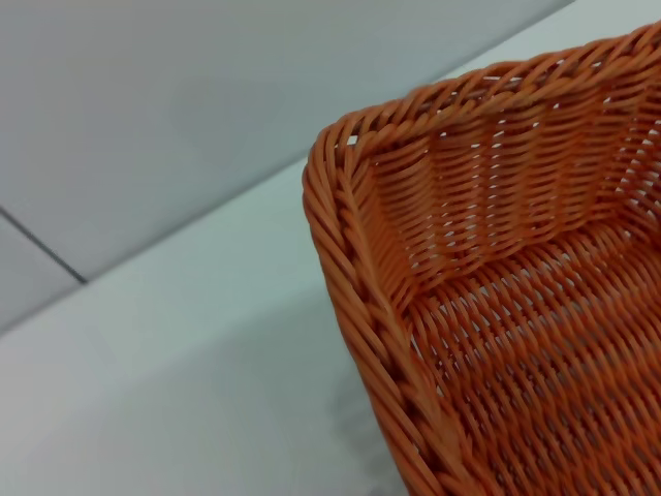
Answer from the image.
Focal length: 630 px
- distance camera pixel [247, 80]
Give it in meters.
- 0.380 m.
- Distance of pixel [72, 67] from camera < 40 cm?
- Yes.
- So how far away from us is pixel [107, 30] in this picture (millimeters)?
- 316 mm.
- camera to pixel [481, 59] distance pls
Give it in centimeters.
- 45.8 cm.
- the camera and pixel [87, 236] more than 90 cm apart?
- No.
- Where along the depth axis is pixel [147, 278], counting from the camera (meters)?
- 0.414 m.
